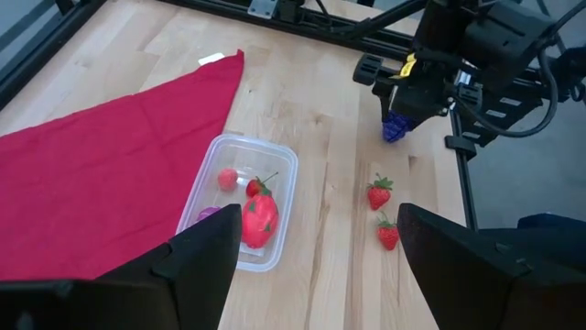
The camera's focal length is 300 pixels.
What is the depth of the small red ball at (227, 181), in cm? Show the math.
Actual span ~ 3.4 cm
Edge pixels: (227, 168), (227, 192)
Span in the image = 192 - 168 = 24 px
Distance = focal length * actual span / span in the image = 300 * 3.4 / 24 = 42.5 cm
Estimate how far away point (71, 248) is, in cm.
34.9
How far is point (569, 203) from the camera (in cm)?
157.0
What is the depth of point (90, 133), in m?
0.431
